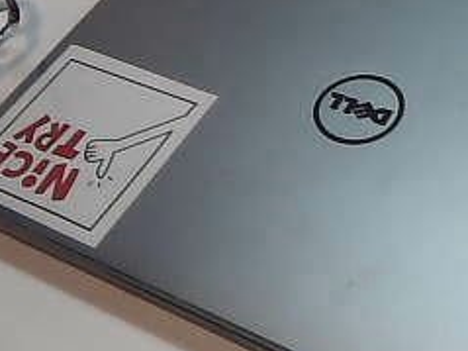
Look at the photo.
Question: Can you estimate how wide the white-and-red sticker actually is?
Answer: It's about 8.8 cm across.

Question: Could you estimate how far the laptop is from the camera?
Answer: It's about 36.2 cm away.

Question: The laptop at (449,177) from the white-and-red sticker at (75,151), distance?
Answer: My estimate is 16.8 cm.

